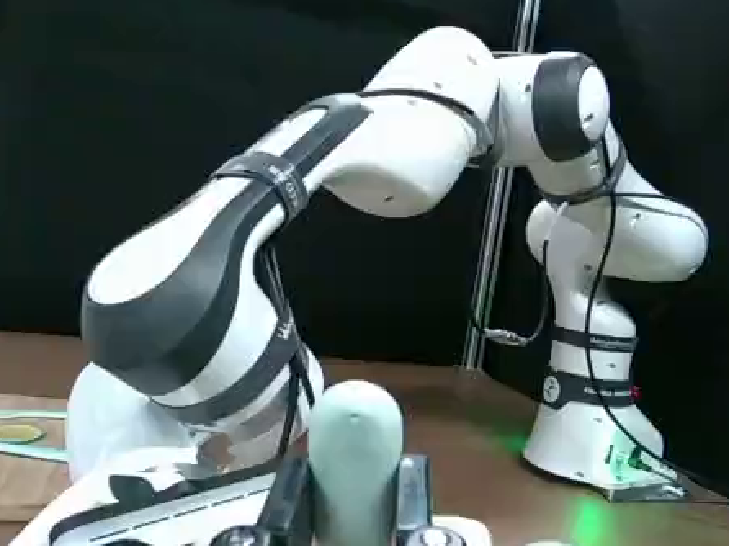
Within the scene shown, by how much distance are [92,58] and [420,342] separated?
3.157ft

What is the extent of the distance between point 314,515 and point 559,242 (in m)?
0.793

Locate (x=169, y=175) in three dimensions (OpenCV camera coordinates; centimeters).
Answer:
(-40.8, -20.3, 134.8)

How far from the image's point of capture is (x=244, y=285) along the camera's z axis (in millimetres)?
387

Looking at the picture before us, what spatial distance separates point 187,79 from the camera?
4.395 feet

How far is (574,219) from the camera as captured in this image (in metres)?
0.847

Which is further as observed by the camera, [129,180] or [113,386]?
[129,180]

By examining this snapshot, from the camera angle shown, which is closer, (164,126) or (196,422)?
(196,422)

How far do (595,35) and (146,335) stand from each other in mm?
1246

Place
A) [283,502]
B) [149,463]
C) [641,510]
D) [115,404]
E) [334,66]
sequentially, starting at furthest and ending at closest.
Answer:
[334,66], [641,510], [115,404], [149,463], [283,502]

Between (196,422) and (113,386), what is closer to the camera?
(196,422)

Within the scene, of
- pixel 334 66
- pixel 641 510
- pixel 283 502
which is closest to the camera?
pixel 283 502

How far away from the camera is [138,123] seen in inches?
52.06

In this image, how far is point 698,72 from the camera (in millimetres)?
1035

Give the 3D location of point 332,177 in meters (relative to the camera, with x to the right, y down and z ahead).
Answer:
(-0.024, -0.072, 0.479)

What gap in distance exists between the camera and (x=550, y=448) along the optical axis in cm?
88.1

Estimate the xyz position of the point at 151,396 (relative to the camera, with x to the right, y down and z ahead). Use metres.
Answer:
(-0.127, 0.074, 0.381)

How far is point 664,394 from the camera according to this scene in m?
1.012

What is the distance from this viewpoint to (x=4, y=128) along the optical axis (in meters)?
1.260

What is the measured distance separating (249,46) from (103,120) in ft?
1.105

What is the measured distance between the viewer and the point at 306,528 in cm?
13.8

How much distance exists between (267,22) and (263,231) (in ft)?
3.596

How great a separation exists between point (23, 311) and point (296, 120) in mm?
1044
